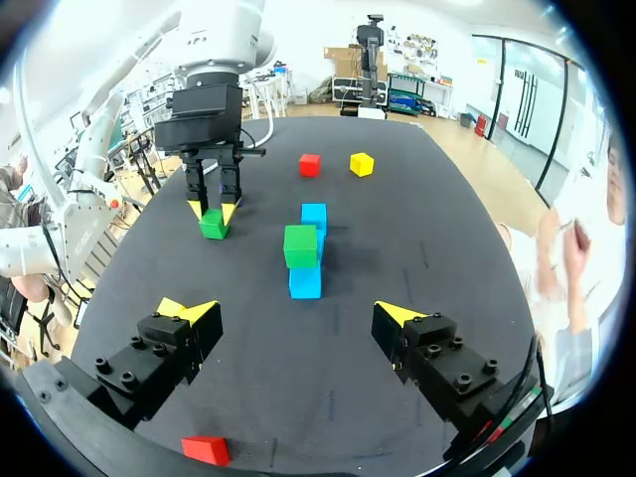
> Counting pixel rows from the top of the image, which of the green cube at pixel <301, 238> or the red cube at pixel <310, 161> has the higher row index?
the green cube
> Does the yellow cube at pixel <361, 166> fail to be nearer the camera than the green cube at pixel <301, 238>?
yes
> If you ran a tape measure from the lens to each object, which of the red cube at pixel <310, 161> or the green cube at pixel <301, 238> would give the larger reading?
the red cube
